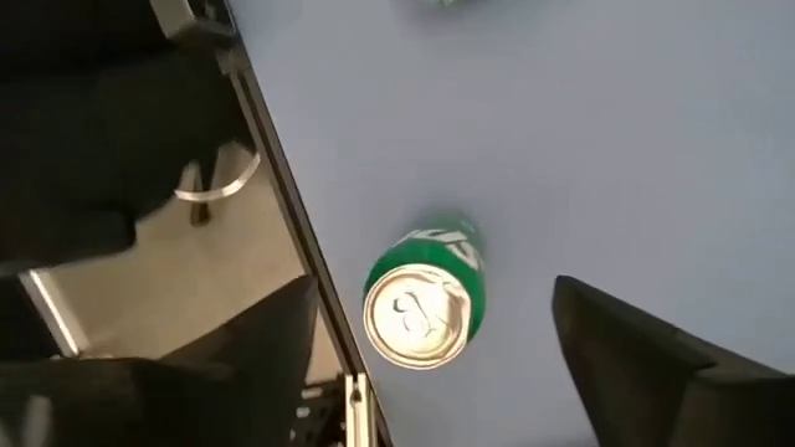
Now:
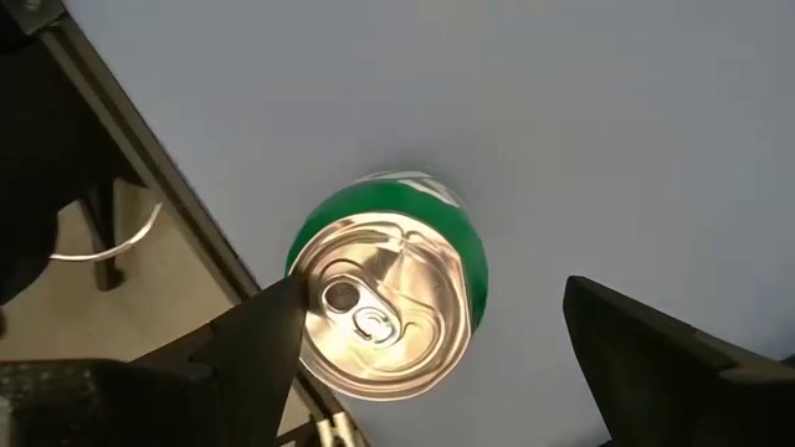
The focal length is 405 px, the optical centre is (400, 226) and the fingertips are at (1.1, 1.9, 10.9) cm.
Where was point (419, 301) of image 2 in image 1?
[441, 319]
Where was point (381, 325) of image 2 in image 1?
[418, 326]
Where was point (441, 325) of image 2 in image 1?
[449, 335]
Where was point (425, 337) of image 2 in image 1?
[439, 339]
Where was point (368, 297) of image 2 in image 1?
[415, 309]
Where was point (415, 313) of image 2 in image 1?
[438, 324]
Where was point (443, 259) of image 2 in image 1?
[461, 301]
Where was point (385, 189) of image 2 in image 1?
[436, 250]
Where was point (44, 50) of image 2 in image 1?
[229, 84]
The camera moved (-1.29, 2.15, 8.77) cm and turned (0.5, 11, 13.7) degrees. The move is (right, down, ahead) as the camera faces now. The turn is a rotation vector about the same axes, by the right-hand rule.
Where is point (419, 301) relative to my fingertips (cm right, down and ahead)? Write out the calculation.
In image 1: (441, 319)
Lens distortion: small
Without the rotation = (441, 319) rotated by (-0.5, -11, -13.7) degrees = (385, 319)
Shift in x = 385 - 419 = -34 px
Pixels from centre = 385 - 400 = -15 px
Depth = (focal length × move right - pixels from centre × move ahead) / shift = (405 × (-1.29) - (-15) × 8.77) / (-34) = (-522.45 - (-131.55)) / (-34) = -390.9 / (-34) = 11.5 cm
Right of the camera = (x - centre x) × depth / focal length = (419 - 400) × 11.5 / 405 = 0.5 cm
Down from the camera = (y - centre y) × depth / focal length = (301 - 226) × 11.5 / 405 = 2.1 cm
Offset = (right, down, depth) - fingertips = (0.5, 2.1, 11.5) - (1.1, 1.9, 10.9) = (-0.6, 0.2, 0.6) cm
Between the fingers? yes
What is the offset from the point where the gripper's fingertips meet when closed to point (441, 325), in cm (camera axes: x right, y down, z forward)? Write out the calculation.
In image 1: (449, 335)
Lens distortion: small
Without the rotation = (449, 335) rotated by (-0.5, -11, -13.7) degrees = (396, 332)
Shift in x = 396 - 441 = -45 px
Pixels from centre = 396 - 400 = -4 px
Depth = (focal length × move right - pixels from centre × move ahead) / shift = (405 × (-1.29) - (-4) × 8.77) / (-45) = (-522.45 - (-35.08)) / (-45) = -487.37 / (-45) = 10.8 cm
Right of the camera = (x - centre x) × depth / focal length = (441 - 400) × 10.8 / 405 = 1.1 cm
Down from the camera = (y - centre y) × depth / focal length = (325 - 226) × 10.8 / 405 = 2.6 cm
Offset = (right, down, depth) - fingertips = (1.1, 2.6, 10.8) - (1.1, 1.9, 10.9) = (0.0, 0.7, -0.1) cm
Between the fingers? yes
